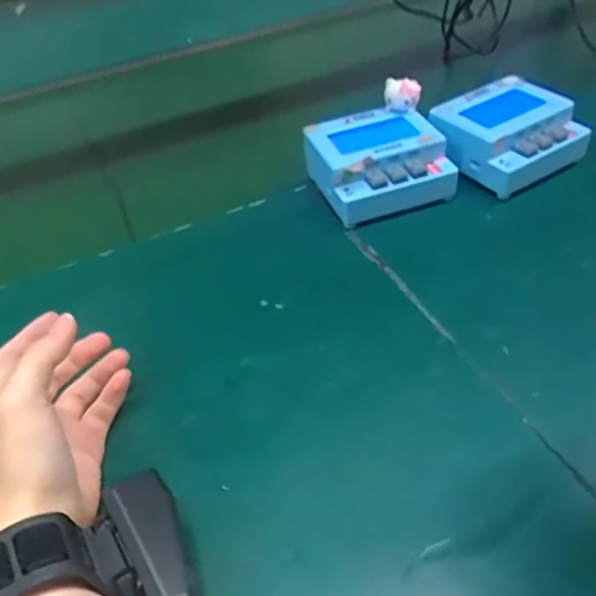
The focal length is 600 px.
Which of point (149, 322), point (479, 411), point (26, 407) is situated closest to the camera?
point (26, 407)

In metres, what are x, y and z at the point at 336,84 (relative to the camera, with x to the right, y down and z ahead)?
(0.048, -0.263, 0.755)

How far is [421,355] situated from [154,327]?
0.192m

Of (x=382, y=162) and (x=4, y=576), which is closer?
(x=4, y=576)

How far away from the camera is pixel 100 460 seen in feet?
1.135

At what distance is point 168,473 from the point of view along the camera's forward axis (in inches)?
13.34

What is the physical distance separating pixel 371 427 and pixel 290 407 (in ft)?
0.168

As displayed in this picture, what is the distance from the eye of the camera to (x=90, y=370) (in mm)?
375

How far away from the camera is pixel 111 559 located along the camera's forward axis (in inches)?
10.68

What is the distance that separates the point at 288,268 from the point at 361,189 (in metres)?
0.086

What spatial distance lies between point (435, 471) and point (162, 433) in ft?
0.535

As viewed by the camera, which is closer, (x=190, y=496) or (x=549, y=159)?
(x=190, y=496)

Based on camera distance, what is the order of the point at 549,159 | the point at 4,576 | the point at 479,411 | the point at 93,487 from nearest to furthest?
the point at 4,576, the point at 93,487, the point at 479,411, the point at 549,159

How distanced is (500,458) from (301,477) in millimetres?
115

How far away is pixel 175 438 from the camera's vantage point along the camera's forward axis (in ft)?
1.173

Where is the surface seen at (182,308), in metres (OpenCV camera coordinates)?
(-0.086, 0.008, 0.452)

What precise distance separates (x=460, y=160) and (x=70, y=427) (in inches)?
14.80

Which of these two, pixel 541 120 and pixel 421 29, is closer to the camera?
pixel 541 120

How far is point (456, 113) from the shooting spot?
52.2 centimetres

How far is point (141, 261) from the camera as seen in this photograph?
0.492m

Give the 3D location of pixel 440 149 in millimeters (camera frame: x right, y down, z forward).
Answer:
(118, -123, 498)

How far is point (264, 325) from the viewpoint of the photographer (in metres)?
0.425

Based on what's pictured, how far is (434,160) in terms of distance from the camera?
1.629ft
